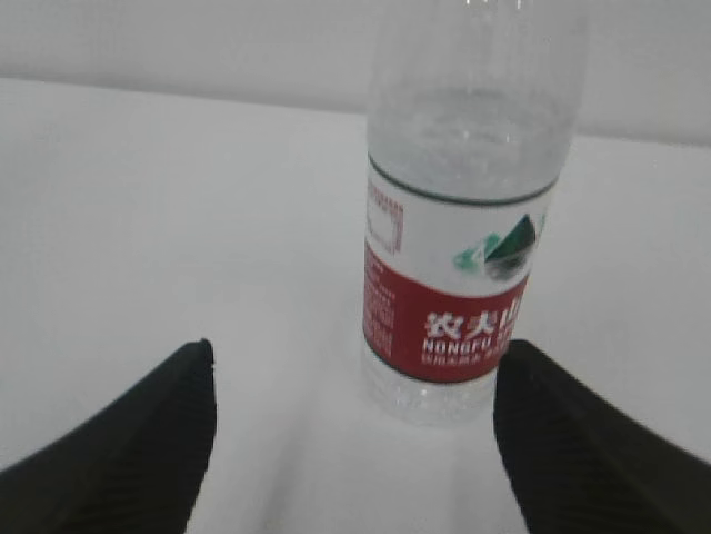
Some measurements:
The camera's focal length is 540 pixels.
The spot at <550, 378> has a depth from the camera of 96 millimetres.
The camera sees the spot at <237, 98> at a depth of 513 millimetres.
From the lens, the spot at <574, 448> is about 83 millimetres away.
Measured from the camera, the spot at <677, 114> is 454 millimetres away.
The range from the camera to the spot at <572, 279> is 317 millimetres.
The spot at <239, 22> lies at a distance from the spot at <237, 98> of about 71 millimetres.
